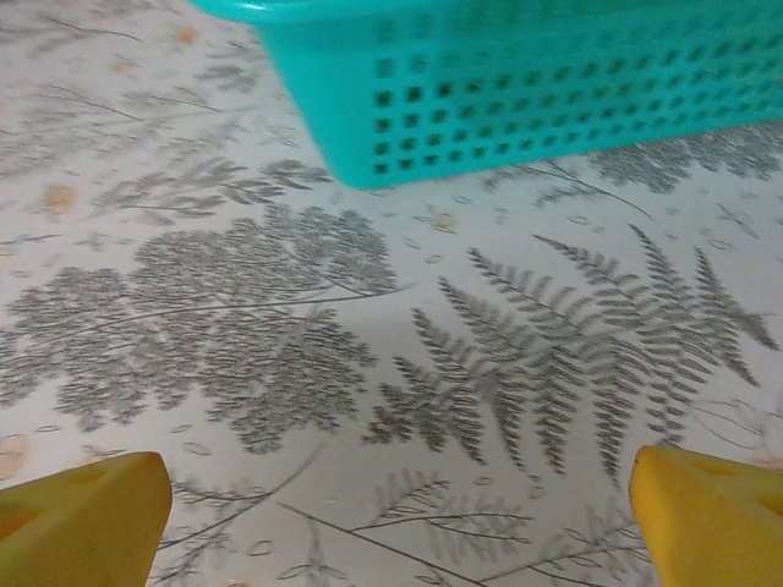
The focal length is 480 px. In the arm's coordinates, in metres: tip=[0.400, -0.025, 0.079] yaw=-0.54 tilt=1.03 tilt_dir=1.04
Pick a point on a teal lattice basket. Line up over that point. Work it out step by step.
Teal lattice basket: pixel (411, 91)
Spot straight below the gripper: (401, 525)
Gap right in the picture ≈ 0.006 m
Gap up in the picture ≈ 0.125 m
Picture right, in the arm's axes = (cos(yaw), sin(yaw)) = (cos(-0.54), sin(-0.54)) = (0.858, -0.514)
Picture up, in the arm's axes = (-sin(yaw), cos(yaw)) = (0.514, 0.858)
Move = gap right × picture right + gap up × picture up = 0.006 × (0.858, -0.514) + 0.125 × (0.514, 0.858) = (0.069, 0.104) m
Target = tip + move = (0.400, -0.025) + (0.069, 0.104) = (0.469, 0.079) m
Length of the move = √(0.069² + 0.104²) = 0.125 m
Lined up before moving (within 0.02 m)? 0.125 ≥ 0.02, so no
